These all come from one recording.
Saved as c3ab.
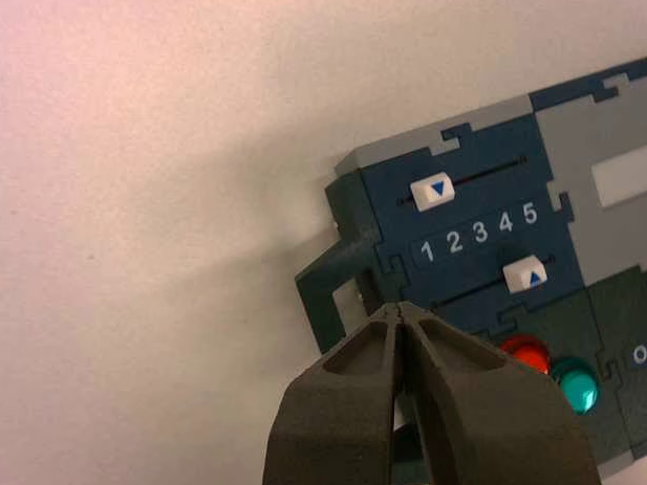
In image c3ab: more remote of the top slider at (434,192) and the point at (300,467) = the top slider at (434,192)
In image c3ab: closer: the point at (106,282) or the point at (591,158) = the point at (591,158)
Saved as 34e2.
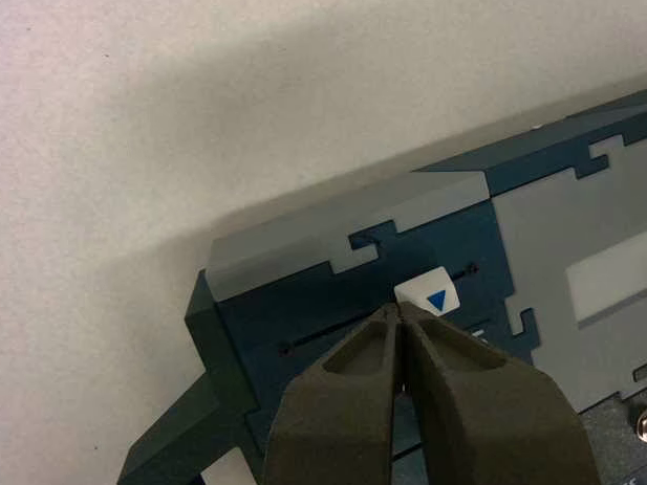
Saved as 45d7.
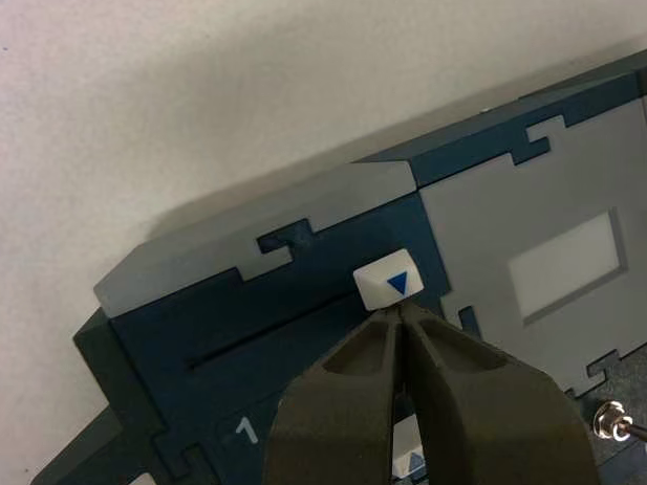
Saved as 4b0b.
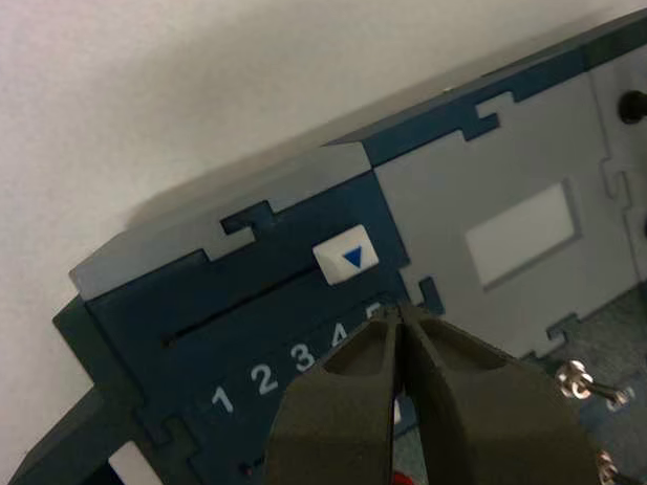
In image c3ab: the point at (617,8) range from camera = 0.323 meters
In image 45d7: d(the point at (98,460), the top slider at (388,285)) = 0.098 meters
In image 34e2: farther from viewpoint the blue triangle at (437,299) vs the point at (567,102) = the point at (567,102)
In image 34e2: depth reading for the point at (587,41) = 0.250 meters
